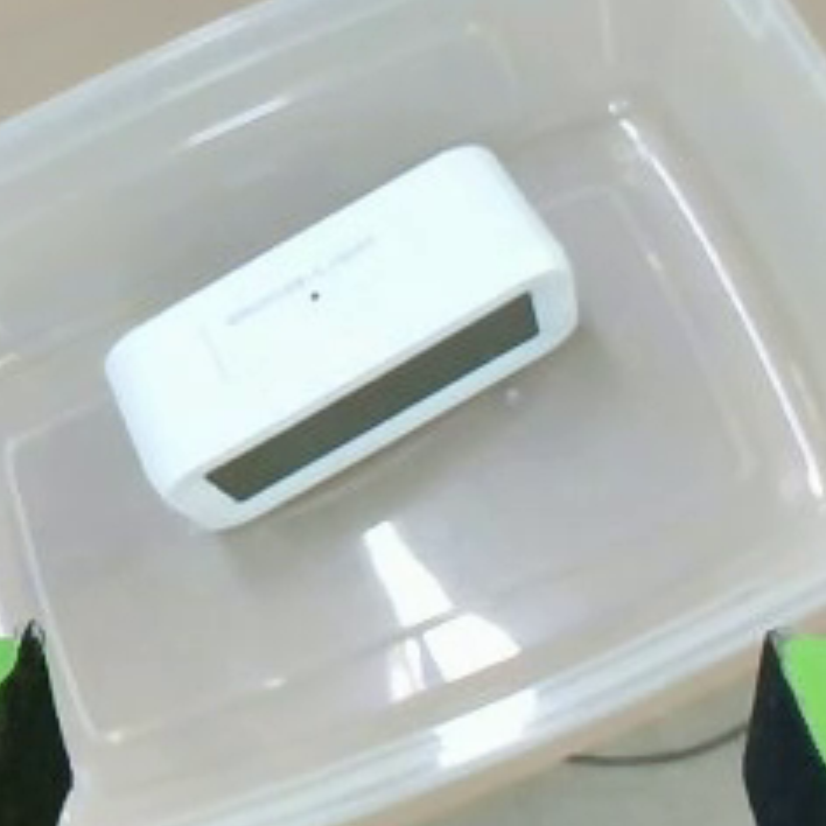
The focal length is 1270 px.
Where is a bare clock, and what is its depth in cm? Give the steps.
Pixel: (341, 334)
Opposite edges: (138, 456), (545, 224)
Size in the image = √((545 - 138)² + (456 - 224)²) = 468 px
Real size ≈ 13.2 cm
Depth = focal length × real size / size in the image = 1270 × 13.2 / 468 = 35.8 cm
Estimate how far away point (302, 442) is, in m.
0.369
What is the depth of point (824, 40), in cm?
42.9
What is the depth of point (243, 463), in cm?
36.2
